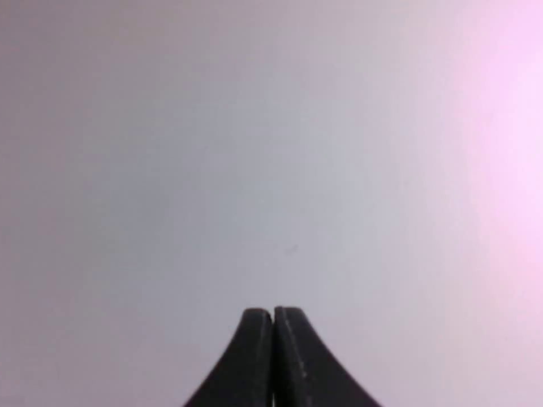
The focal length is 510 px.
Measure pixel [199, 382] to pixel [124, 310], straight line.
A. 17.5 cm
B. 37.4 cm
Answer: A
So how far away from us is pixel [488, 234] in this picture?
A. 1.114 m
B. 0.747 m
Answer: B
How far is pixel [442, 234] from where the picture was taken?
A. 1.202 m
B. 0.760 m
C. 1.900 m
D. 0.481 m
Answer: B
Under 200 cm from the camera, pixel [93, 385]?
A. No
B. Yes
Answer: B
